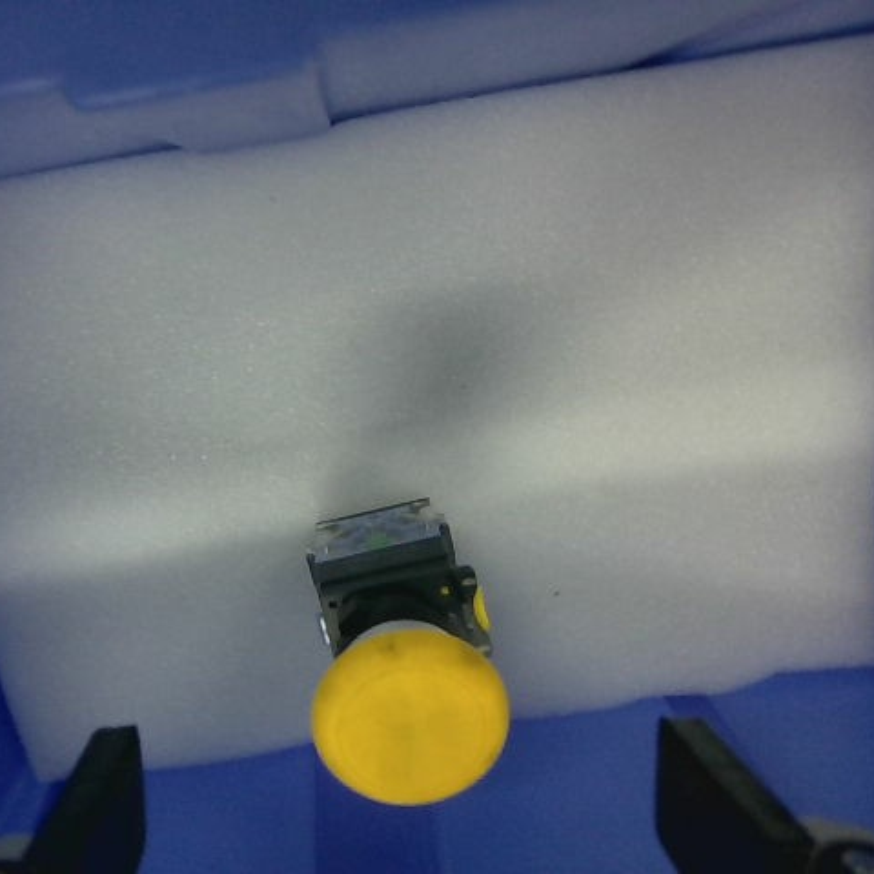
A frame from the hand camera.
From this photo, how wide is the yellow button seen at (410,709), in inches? 1.6 inches
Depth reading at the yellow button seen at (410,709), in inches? 7.0 inches
